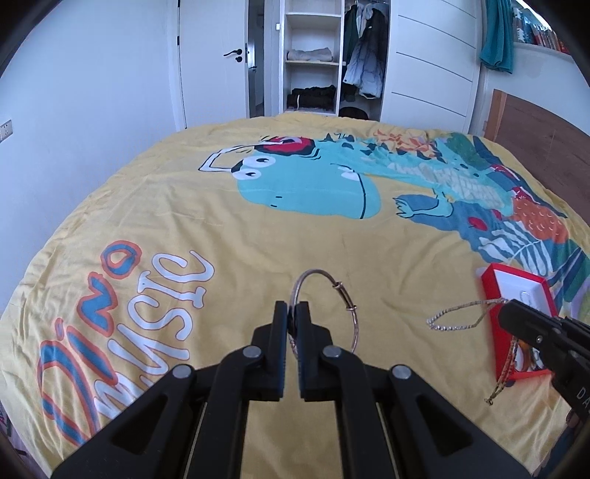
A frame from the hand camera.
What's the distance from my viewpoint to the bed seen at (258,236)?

37.0cm

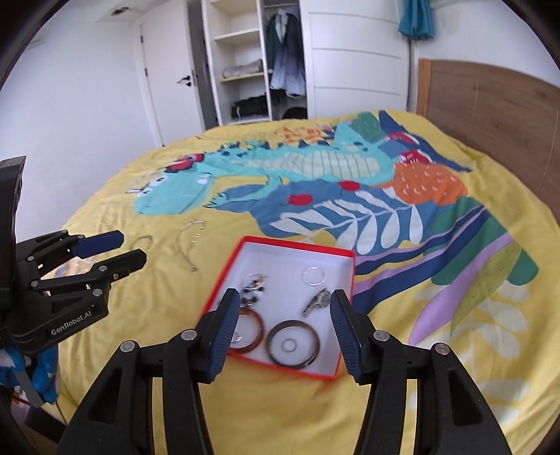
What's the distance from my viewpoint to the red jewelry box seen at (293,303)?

32.8cm

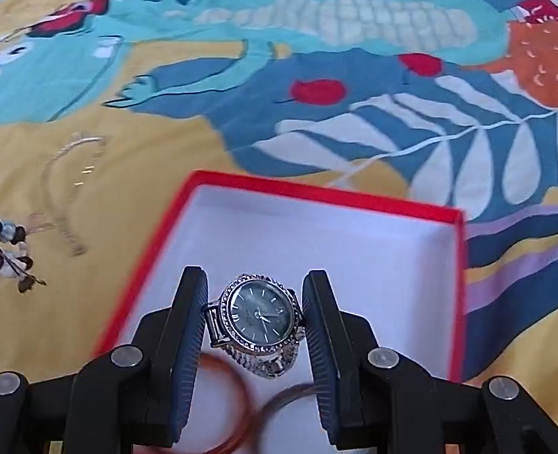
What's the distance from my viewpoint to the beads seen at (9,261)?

14.8cm

